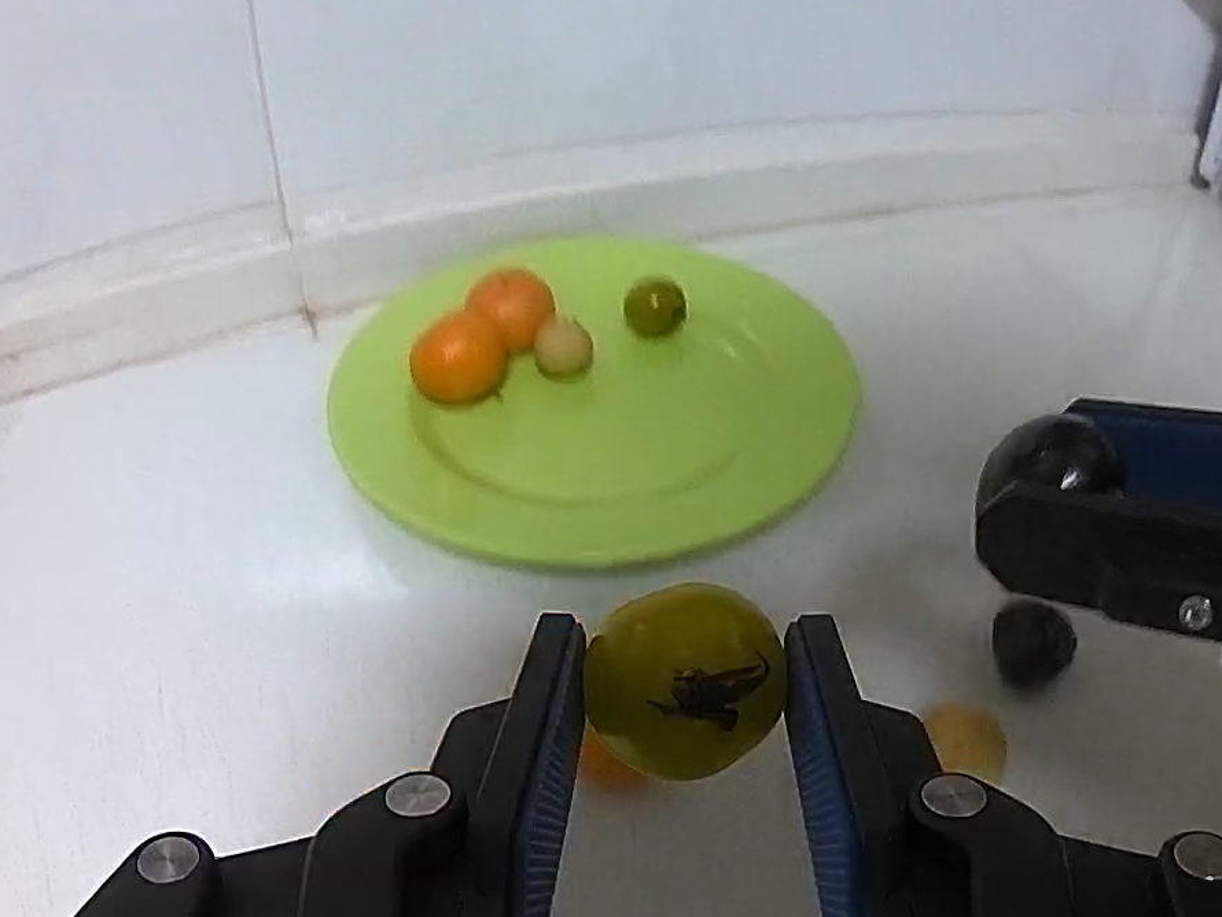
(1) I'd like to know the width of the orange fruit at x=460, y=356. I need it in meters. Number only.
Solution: 0.040
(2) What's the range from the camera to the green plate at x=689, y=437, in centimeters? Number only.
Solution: 33.6
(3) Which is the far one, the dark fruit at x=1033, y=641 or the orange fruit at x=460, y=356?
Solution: orange fruit
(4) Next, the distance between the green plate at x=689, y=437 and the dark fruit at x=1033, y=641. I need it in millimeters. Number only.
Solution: 156
